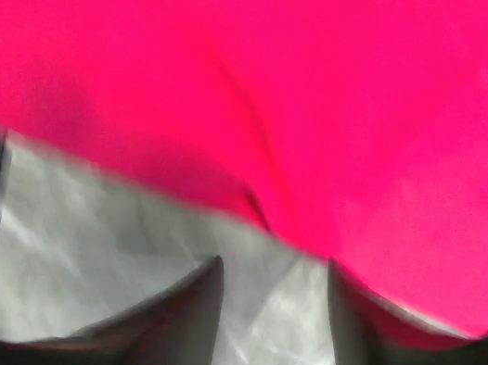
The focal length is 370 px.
lateral offset of the red cloth @ <393, 134> from the gripper fingers? 49 millimeters right.
How far does the hand have to reach forward to get level with the red cloth @ <393, 134>? 43 millimeters.
